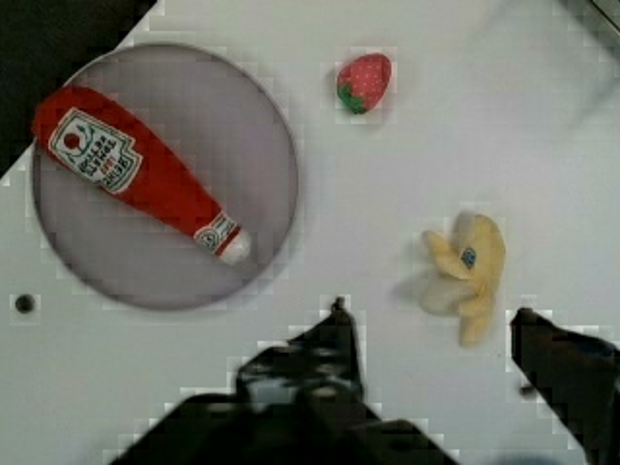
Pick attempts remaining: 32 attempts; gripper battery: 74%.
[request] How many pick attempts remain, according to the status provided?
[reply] There are 32 pick attempts remaining.
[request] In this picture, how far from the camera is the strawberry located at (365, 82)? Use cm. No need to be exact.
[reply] About 53 cm.
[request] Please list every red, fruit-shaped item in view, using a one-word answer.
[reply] Strawberry
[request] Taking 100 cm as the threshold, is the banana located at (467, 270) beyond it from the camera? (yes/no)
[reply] No
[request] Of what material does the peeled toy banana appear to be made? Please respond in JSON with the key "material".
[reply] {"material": "fabric"}
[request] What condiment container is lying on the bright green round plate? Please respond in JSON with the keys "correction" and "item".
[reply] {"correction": "The round plate is grey, not bright green.", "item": "ketchup bottle"}
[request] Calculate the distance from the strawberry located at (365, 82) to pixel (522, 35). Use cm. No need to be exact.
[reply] Just about 15 cm.
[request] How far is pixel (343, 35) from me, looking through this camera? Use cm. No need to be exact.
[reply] Approximately 55 cm.
